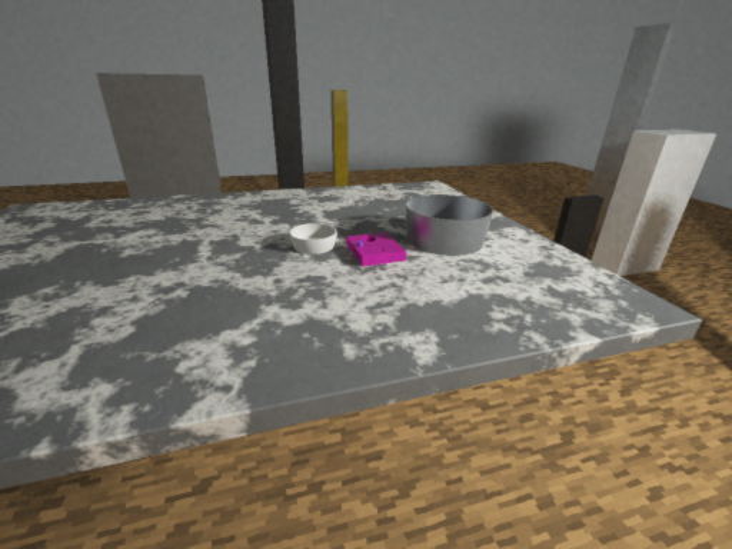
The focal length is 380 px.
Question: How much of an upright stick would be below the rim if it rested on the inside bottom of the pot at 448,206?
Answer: approx. 0.060 m

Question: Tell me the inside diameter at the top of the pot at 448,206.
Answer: approx. 0.142 m

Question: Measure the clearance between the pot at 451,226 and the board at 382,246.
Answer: approx. 0.033 m

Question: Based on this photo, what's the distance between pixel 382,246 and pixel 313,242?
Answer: approx. 0.108 m

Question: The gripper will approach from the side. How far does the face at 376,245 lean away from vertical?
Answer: approx. 87 deg

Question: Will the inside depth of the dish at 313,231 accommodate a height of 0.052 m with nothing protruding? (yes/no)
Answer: no

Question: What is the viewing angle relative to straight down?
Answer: approx. 63 deg

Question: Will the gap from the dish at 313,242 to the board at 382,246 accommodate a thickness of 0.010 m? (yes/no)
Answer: yes

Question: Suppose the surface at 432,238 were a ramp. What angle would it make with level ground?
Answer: approx. 83 deg

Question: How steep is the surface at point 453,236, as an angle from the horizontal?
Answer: approx. 84 deg

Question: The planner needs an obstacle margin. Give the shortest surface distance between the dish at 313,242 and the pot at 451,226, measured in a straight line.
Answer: approx. 0.121 m

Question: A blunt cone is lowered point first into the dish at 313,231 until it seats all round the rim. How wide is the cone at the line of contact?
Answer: approx. 0.073 m

